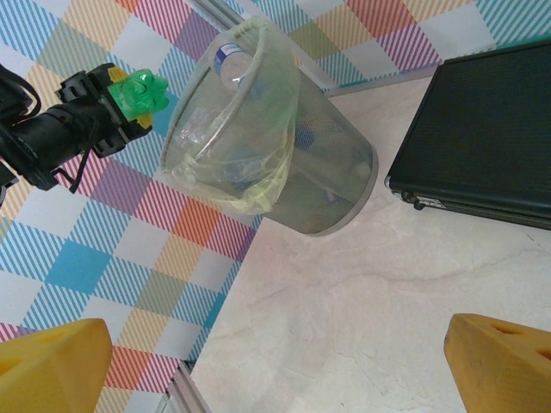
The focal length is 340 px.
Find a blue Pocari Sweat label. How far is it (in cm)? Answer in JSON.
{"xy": [230, 47], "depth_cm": 49.7}
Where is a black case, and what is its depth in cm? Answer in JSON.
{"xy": [473, 157], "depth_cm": 37.9}
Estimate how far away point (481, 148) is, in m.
0.376
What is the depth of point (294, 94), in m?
0.443
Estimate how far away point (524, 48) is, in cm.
38.5
